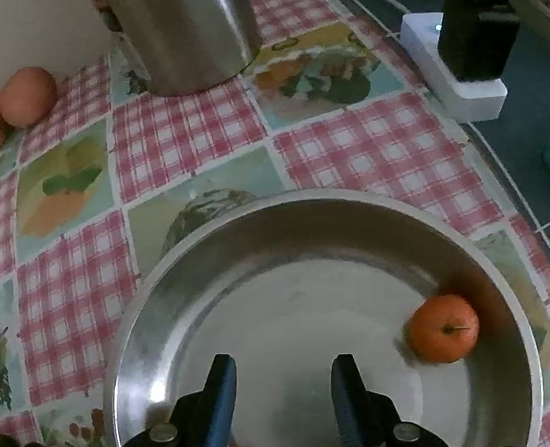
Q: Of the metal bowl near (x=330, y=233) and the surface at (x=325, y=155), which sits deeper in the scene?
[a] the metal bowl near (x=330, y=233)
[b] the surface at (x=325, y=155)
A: b
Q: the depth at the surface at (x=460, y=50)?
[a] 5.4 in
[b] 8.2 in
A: b
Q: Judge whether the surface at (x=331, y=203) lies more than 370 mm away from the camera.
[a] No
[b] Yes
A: a
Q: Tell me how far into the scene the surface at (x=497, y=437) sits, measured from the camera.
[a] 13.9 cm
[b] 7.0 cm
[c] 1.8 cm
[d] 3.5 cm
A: a
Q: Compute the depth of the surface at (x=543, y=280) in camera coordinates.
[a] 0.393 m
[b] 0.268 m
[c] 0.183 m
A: c
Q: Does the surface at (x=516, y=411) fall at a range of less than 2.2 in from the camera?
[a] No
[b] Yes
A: a
